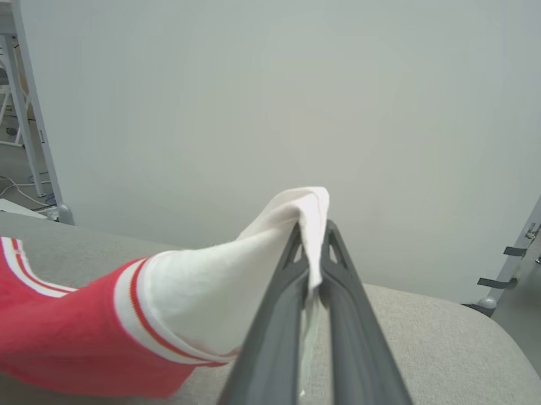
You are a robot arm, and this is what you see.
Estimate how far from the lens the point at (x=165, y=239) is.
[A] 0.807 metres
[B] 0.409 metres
A
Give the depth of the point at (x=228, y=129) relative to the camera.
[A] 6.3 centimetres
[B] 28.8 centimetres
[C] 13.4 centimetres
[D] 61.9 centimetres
D
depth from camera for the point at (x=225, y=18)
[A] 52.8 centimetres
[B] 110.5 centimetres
A
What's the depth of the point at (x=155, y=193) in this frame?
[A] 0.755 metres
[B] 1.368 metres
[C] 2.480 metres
A
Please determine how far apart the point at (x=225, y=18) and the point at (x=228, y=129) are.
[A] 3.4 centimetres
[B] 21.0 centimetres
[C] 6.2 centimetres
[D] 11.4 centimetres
B
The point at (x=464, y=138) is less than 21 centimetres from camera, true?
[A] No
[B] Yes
A
